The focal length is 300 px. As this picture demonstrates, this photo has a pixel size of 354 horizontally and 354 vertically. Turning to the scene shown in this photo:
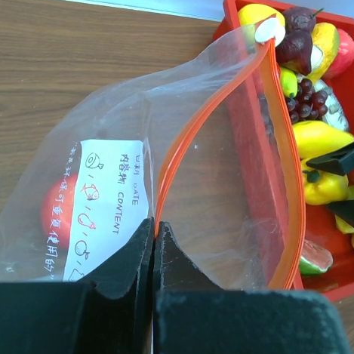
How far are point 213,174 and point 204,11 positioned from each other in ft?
0.952

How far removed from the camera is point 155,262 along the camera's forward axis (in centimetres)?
9.4

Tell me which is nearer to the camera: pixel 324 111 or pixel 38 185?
pixel 38 185

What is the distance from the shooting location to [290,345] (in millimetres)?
30

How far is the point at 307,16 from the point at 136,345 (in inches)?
19.76

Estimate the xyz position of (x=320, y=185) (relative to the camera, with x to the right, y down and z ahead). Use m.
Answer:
(0.212, 0.013, 0.432)

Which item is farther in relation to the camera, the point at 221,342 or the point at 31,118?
the point at 31,118

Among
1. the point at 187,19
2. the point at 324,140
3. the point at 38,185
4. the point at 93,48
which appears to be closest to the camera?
the point at 38,185

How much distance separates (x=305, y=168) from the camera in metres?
0.444

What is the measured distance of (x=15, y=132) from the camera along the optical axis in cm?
33.1

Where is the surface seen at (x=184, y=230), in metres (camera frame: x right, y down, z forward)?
(0.010, 0.070, 0.384)

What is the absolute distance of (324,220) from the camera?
18.88 inches

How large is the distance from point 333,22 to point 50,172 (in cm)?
52.1

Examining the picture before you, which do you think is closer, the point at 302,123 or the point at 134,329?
the point at 134,329

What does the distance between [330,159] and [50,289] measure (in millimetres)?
409

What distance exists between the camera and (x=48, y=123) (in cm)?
34.9

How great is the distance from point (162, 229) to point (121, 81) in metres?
0.319

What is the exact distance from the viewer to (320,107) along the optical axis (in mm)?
460

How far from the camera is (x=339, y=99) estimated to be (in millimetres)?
559

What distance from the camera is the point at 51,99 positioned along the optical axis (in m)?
0.357

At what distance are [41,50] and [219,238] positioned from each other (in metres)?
0.335

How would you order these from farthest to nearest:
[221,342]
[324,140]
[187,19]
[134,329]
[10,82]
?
[187,19], [324,140], [10,82], [134,329], [221,342]

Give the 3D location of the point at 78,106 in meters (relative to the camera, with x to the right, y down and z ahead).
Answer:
(-0.123, -0.088, 0.367)
